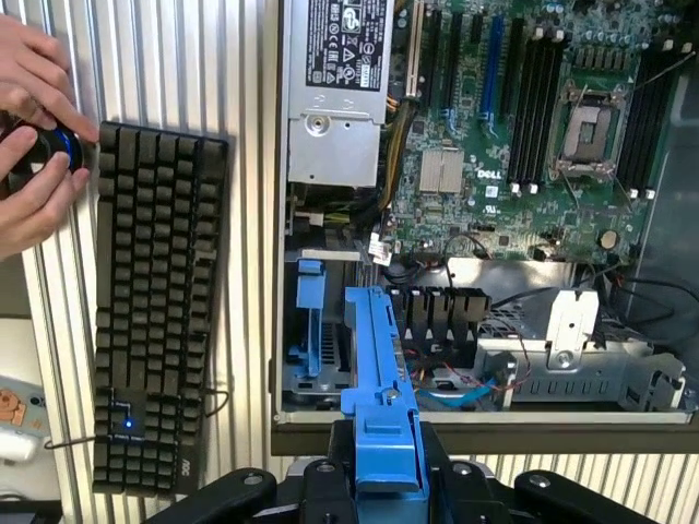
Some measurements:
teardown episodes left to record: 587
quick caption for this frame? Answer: An opened desktop computer lies on a ridged metal surface beside a black keyboard, with a person's hands at the upper left.
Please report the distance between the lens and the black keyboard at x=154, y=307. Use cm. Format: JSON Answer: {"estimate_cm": 47.1}
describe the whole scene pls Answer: A computer case lies open on a ridged metal surface, showing a green Dell motherboard, a power supply and loose cables. A black keyboard sits to its left, with someone's hands holding a dark round object above it. A black gripper with a blue plastic part at its centre comes in from the bottom edge.
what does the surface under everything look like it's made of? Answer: ridged, corrugated metal
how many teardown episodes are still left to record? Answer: There are 587 teardown episodes left to record.
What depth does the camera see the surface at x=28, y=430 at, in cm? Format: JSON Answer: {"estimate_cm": 65.6}
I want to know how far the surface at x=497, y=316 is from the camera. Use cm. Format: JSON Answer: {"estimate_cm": 49.5}
